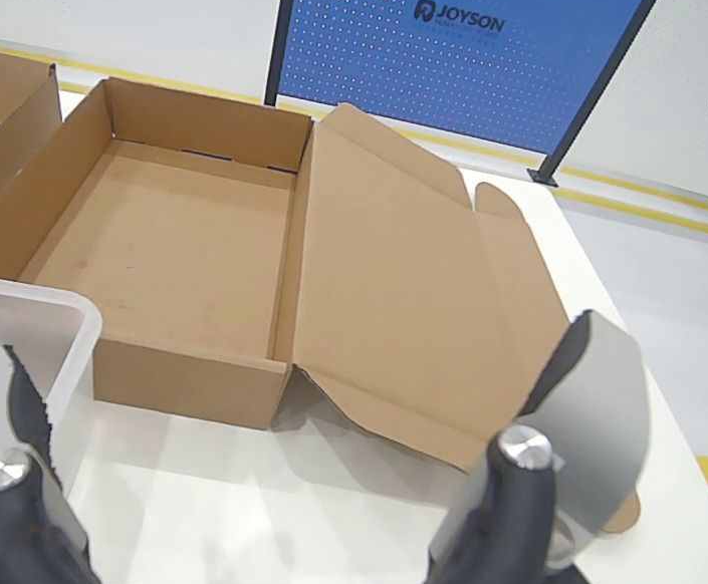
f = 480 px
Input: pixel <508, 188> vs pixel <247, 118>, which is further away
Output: Pixel <508, 188> is the more distant one.
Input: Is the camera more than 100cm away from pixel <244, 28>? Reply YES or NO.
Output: YES
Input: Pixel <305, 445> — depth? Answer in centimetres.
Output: Estimated at 30.4cm.
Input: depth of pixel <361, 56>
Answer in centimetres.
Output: Close to 231.1cm.
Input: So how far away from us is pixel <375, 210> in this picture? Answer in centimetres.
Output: 43.2cm, roughly.
